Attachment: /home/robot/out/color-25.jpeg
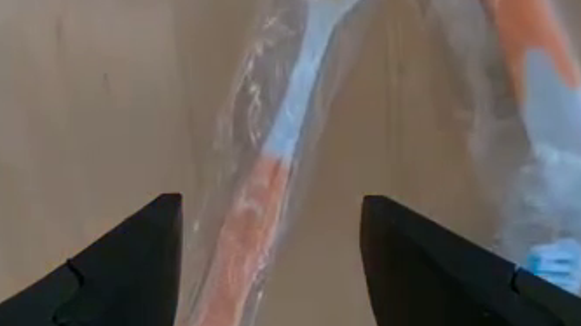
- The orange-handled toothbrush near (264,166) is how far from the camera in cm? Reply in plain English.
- Estimated at 13.2 centimeters.
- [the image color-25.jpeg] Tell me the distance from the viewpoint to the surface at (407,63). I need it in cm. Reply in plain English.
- Approximately 12.8 centimeters.
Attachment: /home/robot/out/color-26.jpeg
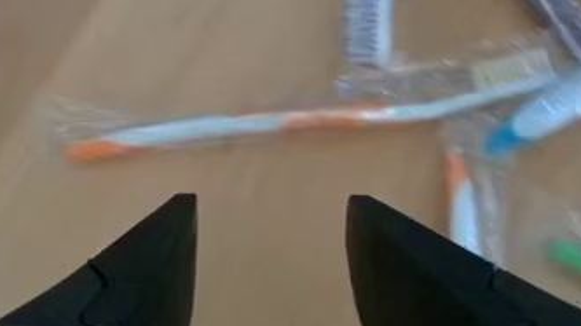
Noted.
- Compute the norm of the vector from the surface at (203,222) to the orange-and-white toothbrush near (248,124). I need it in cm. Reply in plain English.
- About 3.9 centimeters apart.
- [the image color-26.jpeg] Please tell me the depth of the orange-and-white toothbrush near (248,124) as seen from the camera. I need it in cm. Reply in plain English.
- 20.4 centimeters or so.
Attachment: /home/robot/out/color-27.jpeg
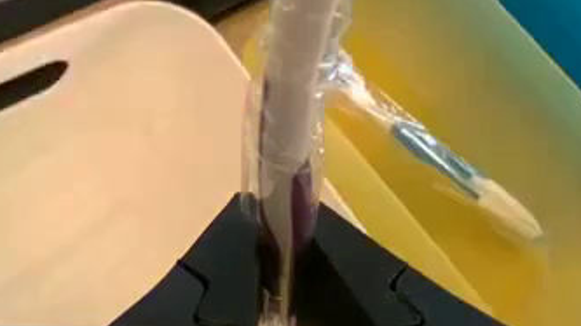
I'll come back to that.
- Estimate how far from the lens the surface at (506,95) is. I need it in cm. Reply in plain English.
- Close to 29.8 centimeters.
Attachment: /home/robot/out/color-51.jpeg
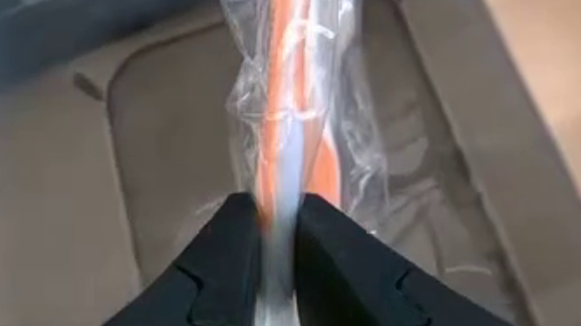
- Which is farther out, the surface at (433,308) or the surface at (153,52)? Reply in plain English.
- The surface at (153,52) is more distant.
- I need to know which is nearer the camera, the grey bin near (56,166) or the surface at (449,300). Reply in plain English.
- Going with the surface at (449,300).
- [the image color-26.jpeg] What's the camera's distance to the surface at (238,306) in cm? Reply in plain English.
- I'd say 19.9 centimeters.
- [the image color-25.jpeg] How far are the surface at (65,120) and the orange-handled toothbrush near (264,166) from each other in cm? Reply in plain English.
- I'd say 4.7 centimeters.
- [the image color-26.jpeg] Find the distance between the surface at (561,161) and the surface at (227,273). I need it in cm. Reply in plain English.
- About 12.8 centimeters.
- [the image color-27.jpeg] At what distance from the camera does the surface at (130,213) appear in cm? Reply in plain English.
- The surface at (130,213) sits about 21.9 centimeters away.
